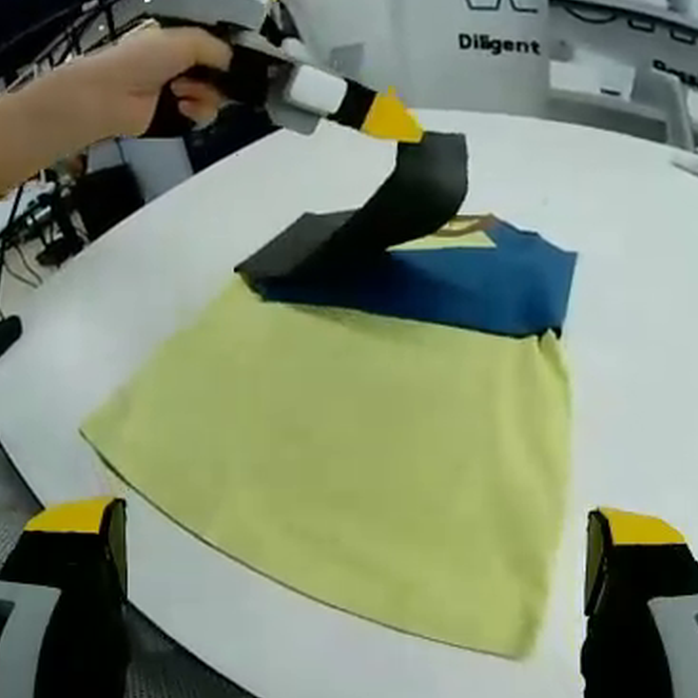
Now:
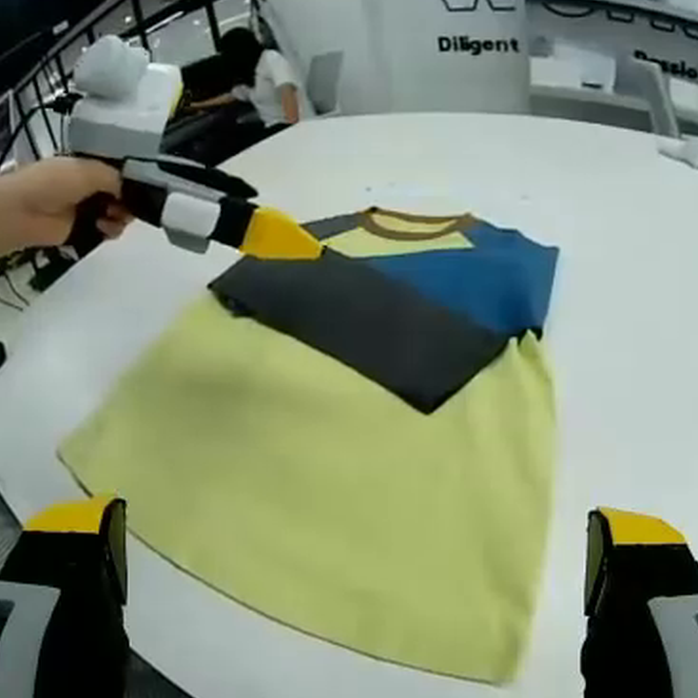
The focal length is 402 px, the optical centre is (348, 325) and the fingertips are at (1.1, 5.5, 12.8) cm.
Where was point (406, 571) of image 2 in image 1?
[428, 549]
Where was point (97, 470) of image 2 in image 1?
[122, 448]
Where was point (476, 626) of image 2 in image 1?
[493, 604]
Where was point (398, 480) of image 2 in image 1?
[422, 462]
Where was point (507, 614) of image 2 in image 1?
[524, 594]
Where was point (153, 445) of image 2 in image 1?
[179, 424]
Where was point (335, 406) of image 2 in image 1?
[363, 388]
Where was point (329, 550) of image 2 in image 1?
[354, 526]
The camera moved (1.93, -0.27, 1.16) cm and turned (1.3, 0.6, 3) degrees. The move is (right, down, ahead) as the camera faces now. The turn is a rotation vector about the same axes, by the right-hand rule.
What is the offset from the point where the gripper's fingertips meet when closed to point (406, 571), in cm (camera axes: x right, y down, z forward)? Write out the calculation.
Same point in image 1: (428, 549)
Lens distortion: too large to triangulate
Depth by eye ~ 17.9 cm
Right of the camera ~ 3.0 cm
Down from the camera ~ 12.8 cm
Offset = (right, down, depth) - fingertips = (3.0, 12.8, 17.9) - (1.1, 5.5, 12.8) = (1.9, 7.3, 5.1) cm
Between the fingers? no
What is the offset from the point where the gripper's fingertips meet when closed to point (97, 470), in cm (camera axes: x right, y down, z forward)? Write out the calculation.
Same point in image 1: (122, 448)
Lens distortion: too large to triangulate
Depth by eye ~ 25.5 cm
Right of the camera ~ -19.7 cm
Down from the camera ~ 11.4 cm
Offset = (right, down, depth) - fingertips = (-19.7, 11.4, 25.5) - (1.1, 5.5, 12.8) = (-20.8, 5.9, 12.7) cm
Between the fingers? no
